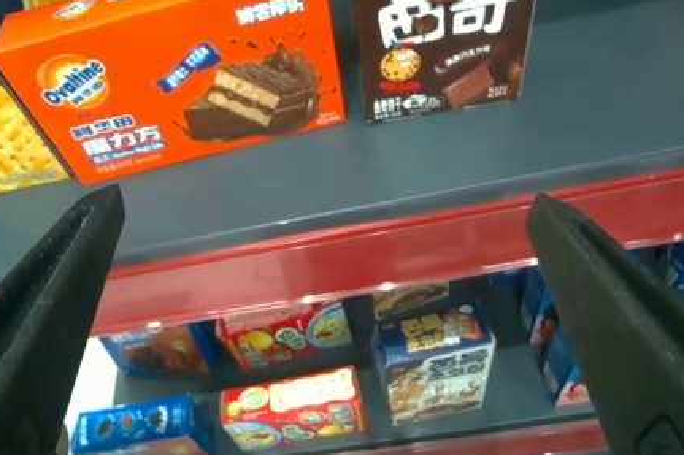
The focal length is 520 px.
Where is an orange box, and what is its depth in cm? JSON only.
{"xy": [169, 70], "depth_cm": 27.8}
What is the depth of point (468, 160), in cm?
28.2
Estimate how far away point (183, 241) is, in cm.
28.7
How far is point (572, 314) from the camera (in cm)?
10.6
